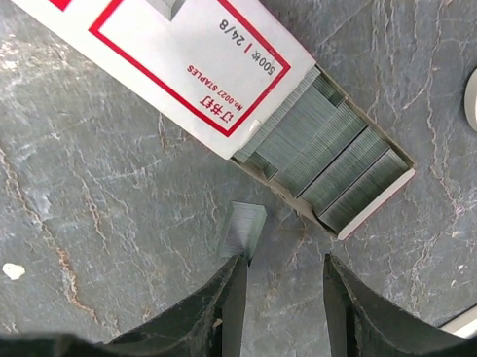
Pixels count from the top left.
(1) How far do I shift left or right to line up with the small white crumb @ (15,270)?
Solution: left by 9.2 cm
